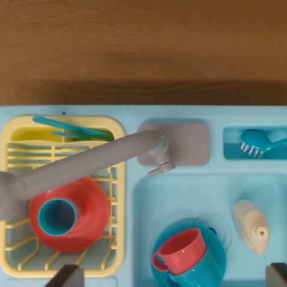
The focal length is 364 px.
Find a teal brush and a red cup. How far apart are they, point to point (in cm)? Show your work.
Teal brush: at (275, 143), depth ≈ 44.0 cm
Red cup: at (180, 252), depth ≈ 42.5 cm
Offset across the image ≈ 17.0 cm
Depth offset = 44.0 - 42.5 = 1.5 cm
Distance = √(offset across the image² + depth offset²) = √(17.0² + 1.5²) = 17.1 cm
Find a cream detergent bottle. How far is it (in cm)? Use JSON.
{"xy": [251, 225], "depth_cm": 40.2}
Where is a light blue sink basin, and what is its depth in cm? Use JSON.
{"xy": [281, 191], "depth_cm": 49.3}
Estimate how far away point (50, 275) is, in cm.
40.7
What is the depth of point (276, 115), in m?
0.44
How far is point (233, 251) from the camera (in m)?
0.49
